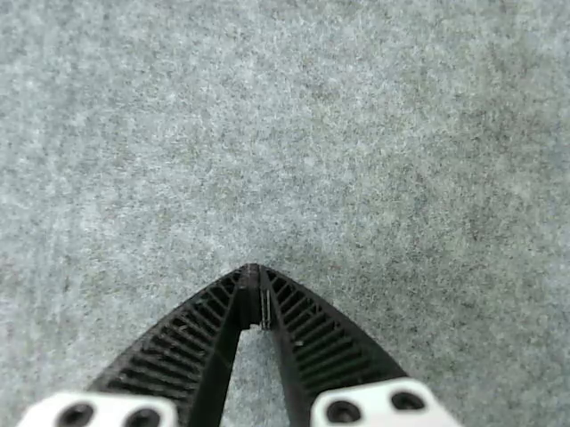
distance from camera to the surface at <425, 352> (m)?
roughly 0.133m
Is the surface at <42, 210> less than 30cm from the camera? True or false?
true
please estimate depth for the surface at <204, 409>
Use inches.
roughly 3.1in
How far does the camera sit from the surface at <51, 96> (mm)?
roughly 147mm
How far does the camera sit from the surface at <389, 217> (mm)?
roughly 139mm
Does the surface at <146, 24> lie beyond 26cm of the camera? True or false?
false
